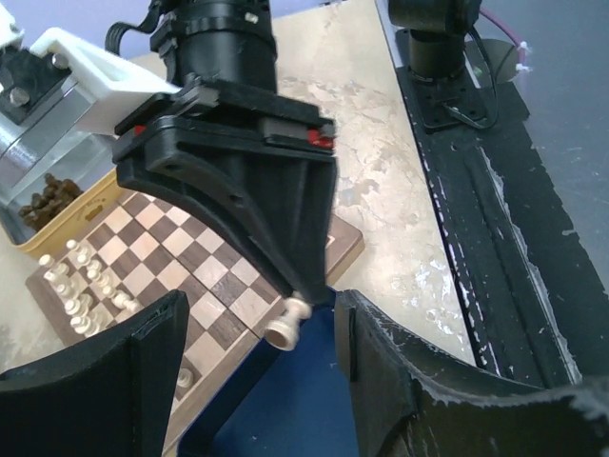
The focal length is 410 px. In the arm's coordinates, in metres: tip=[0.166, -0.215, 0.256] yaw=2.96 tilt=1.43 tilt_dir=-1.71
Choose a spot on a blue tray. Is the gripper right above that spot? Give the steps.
Blue tray: at (277, 413)
Going straight down, the gripper lands at: (359, 418)
Offset right in the image ≈ -0.070 m
Offset up in the image ≈ 0.007 m
Image right, in the arm's axes = (cos(yaw), sin(yaw)) = (cos(2.96), sin(2.96)) = (-0.984, 0.181)
Image up, in the arm's axes = (-sin(yaw), cos(yaw)) = (-0.181, -0.984)
Move = offset right × image right + offset up × image up = -0.070 × (-0.984, 0.181) + 0.007 × (-0.181, -0.984) = (0.068, -0.020) m
New position = tip + move = (0.166, -0.215) + (0.068, -0.020) = (0.234, -0.235) m
Distance to move = √(0.068² + (-0.020)²) = 0.071 m
Lined up (within 0.02 m)? 0.071 ≥ 0.02, so no
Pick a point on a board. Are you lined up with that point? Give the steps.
Board: at (159, 252)
Going straight down, the gripper lands at: (359, 418)
Offset right in the image ≈ -0.201 m
Offset up in the image ≈ 0.176 m
Image right, in the arm's axes = (cos(yaw), sin(yaw)) = (cos(2.96), sin(2.96)) = (-0.984, 0.181)
Image up, in the arm's axes = (-sin(yaw), cos(yaw)) = (-0.181, -0.984)
Move = offset right × image right + offset up × image up = -0.201 × (-0.984, 0.181) + 0.176 × (-0.181, -0.984) = (0.166, -0.210) m
New position = tip + move = (0.166, -0.215) + (0.166, -0.210) = (0.332, -0.425) m
Distance to move = √(0.166² + (-0.210)²) = 0.268 m
Lined up (within 0.02 m)? 0.268 ≥ 0.02, so no
